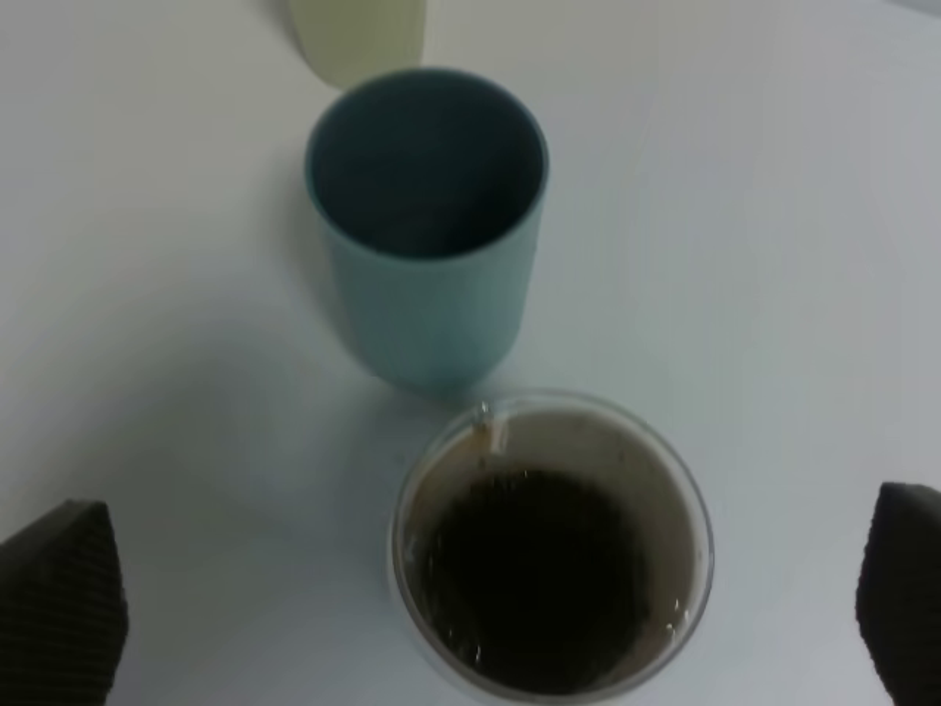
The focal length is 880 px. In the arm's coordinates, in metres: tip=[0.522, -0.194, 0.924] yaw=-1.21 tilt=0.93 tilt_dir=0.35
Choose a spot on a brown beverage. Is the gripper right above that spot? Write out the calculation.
Brown beverage: at (537, 572)
Where the gripper would land: below the image
Offset right in the image ≈ 0.016 m
Offset up in the image ≈ 0.041 m
Image right, in the arm's axes = (cos(yaw), sin(yaw)) = (cos(-1.21), sin(-1.21)) = (0.353, -0.936)
Image up, in the arm's axes = (-sin(yaw), cos(yaw)) = (0.936, 0.353)
Move = offset right × image right + offset up × image up = 0.016 × (0.353, -0.936) + 0.041 × (0.936, 0.353) = (0.044, -0.001) m
Target = tip + move = (0.522, -0.194) + (0.044, -0.001) = (0.566, -0.195) m
Distance to move = √(0.044² + (-0.001)²) = 0.044 m
Lined up (within 0.02 m)? 0.044 ≥ 0.02, so no
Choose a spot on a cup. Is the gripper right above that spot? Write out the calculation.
Cup: at (553, 544)
Where the gripper would land: below the image
Offset right in the image ≈ 0.022 m
Offset up in the image ≈ 0.049 m
Image right, in the arm's axes = (cos(yaw), sin(yaw)) = (cos(-1.21), sin(-1.21)) = (0.353, -0.936)
Image up, in the arm's axes = (-sin(yaw), cos(yaw)) = (0.936, 0.353)
Move = offset right × image right + offset up × image up = 0.022 × (0.353, -0.936) + 0.049 × (0.936, 0.353) = (0.054, -0.003) m
Target = tip + move = (0.522, -0.194) + (0.054, -0.003) = (0.576, -0.197) m
Distance to move = √(0.054² + (-0.003)²) = 0.054 m
Lined up (within 0.02 m)? 0.054 ≥ 0.02, so no
